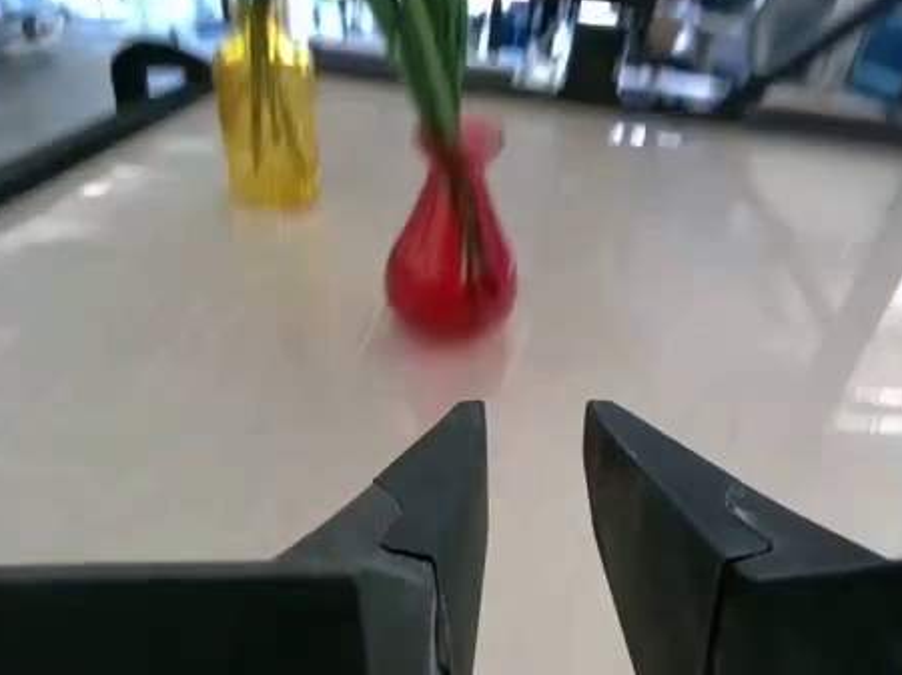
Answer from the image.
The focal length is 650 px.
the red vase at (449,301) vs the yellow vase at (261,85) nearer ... red vase
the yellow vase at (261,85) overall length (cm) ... 12.2
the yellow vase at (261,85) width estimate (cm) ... 6.0
